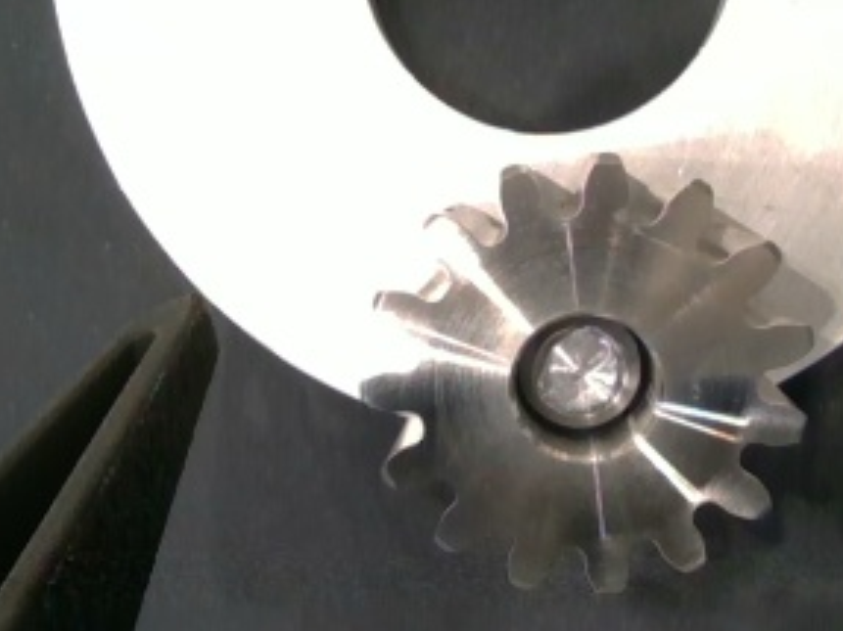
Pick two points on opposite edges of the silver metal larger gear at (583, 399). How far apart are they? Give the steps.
Real size ≈ 4.3 cm
Opposite edges: (567, 546), (610, 155)
Apparent size = sqrt((610 - 567)^2 + (546 - 155)^2) = 393 px
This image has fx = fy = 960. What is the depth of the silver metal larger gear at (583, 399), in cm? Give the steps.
Distance from the camera = focal length * real size / apparent size = 960 * 4.3 / 393 = 10.5 cm
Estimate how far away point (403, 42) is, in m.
0.137
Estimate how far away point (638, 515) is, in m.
0.104
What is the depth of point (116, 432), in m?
0.095
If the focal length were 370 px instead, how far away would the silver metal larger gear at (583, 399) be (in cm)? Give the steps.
Distance from the camera = focal length * real size / apparent size = 370 * 4.3 / 393 = 4.0 cm
